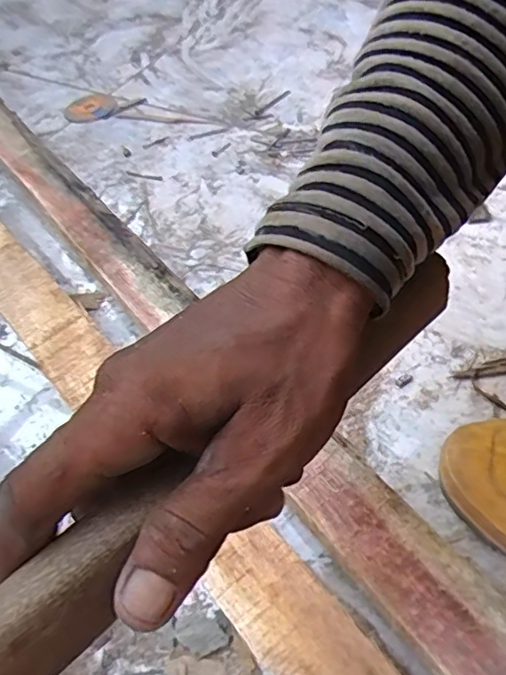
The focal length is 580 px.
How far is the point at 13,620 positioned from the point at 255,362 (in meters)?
0.10

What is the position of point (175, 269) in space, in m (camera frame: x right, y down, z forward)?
(-0.077, -0.071, 0.599)

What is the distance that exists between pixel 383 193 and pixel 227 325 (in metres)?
0.07

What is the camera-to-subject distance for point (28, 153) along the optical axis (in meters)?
0.69

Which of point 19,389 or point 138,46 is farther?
point 138,46

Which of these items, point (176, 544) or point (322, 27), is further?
point (322, 27)

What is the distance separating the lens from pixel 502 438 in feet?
1.26

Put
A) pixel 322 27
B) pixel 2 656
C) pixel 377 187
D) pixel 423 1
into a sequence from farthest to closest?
pixel 322 27
pixel 423 1
pixel 377 187
pixel 2 656

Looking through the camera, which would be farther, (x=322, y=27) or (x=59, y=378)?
(x=322, y=27)

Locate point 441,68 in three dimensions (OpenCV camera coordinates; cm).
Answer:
(7.4, -10.5, 21.4)

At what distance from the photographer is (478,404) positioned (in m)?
0.45

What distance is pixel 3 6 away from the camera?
105.9 centimetres

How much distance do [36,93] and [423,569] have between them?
82.4cm

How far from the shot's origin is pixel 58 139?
2.542 feet

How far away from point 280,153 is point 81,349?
1.176 feet

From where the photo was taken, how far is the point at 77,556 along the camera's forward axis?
18.5 centimetres

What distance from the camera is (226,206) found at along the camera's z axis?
657 mm

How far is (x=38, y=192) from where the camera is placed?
0.64 meters

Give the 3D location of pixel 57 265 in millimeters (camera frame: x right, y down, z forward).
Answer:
(-201, -76, 620)

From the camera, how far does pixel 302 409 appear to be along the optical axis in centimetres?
18.5

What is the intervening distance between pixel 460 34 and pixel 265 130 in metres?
0.55

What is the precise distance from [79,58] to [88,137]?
0.844 feet

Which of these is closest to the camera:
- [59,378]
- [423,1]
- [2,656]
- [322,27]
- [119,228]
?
[2,656]
